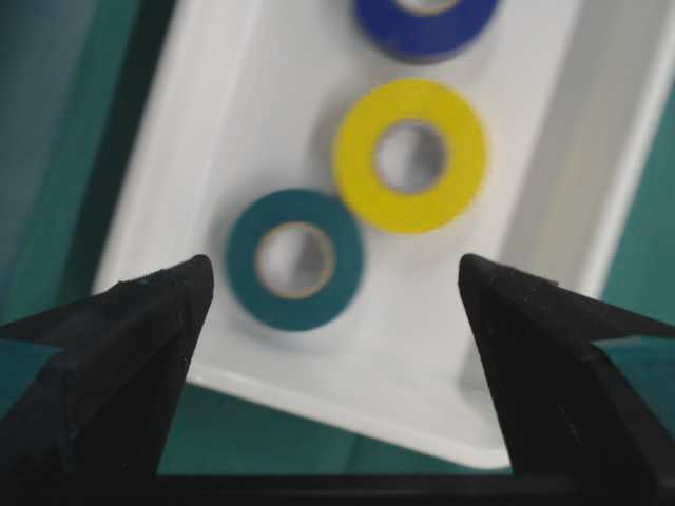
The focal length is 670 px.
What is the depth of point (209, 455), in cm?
35.9
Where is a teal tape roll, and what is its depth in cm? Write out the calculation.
Location: (308, 208)
Edge pixels: (294, 189), (294, 330)
Apparent size = 330 − 189 = 141 px
True size ≈ 7.0 cm
Depth = focal length × true size ÷ apparent size = 670 × 7.0 ÷ 141 = 33.3 cm
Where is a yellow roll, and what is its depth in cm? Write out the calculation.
Location: (423, 100)
Edge pixels: (376, 224), (444, 87)
Apparent size = √((444 − 376)² + (224 − 87)²) = 153 px
True size ≈ 7.5 cm
Depth = focal length × true size ÷ apparent size = 670 × 7.5 ÷ 153 = 32.8 cm
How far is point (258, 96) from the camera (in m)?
0.36
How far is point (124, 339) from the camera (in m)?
0.11
